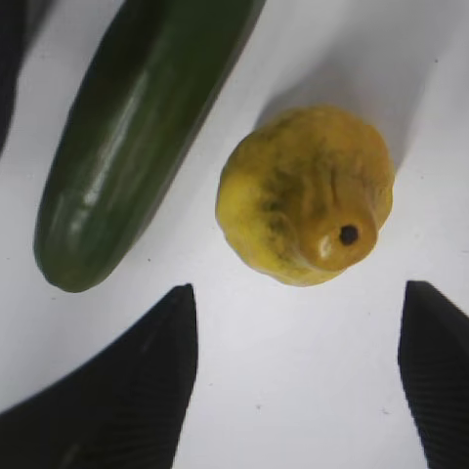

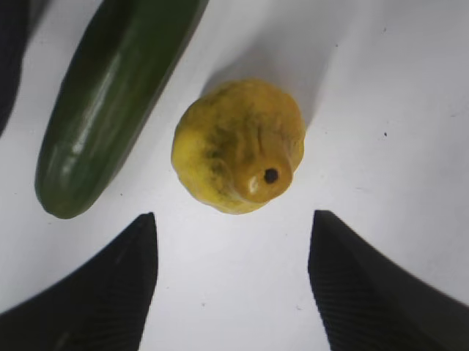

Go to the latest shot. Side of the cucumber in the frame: left.
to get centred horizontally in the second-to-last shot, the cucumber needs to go right.
